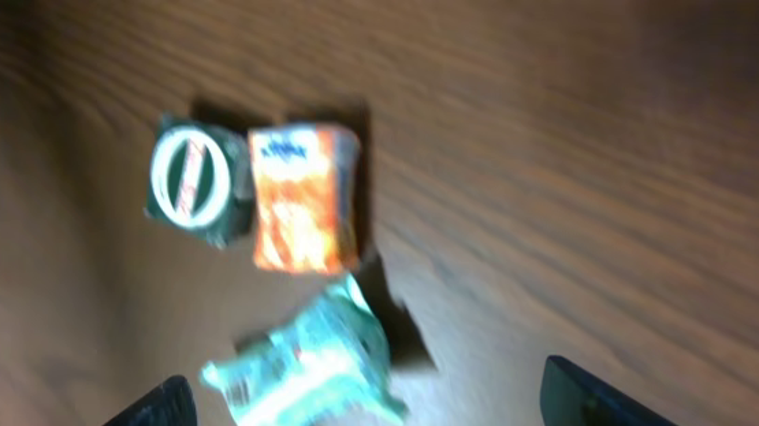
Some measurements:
1. With the camera held level facing north, which way from centre lies the green packet located at (200,190), west or east?
west
2. Which border of the frame, right or left, lies nearest the green packet located at (200,190)?
left
3. Would the orange-and-white packet located at (302,154) have a smaller row number than the teal packet located at (312,373) in an image array where row 0 is the top?
yes
